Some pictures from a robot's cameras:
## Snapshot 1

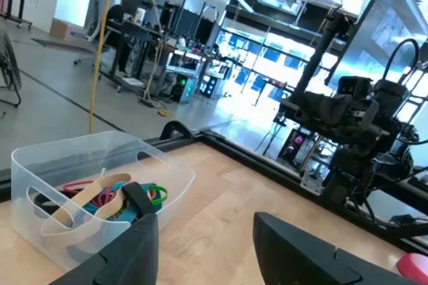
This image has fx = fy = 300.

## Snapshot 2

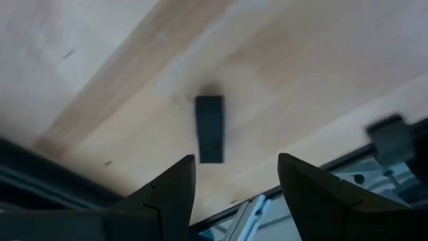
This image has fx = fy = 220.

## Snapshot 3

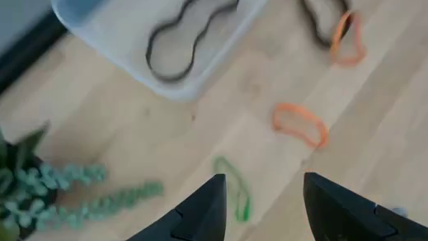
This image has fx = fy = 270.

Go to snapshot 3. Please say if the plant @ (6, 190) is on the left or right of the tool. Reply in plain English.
It's left for the plant @ (6, 190).
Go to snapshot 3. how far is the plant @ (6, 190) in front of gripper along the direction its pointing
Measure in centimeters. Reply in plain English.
8.1 cm forward.
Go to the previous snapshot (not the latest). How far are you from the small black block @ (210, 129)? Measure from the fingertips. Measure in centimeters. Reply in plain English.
About 5.5 cm.
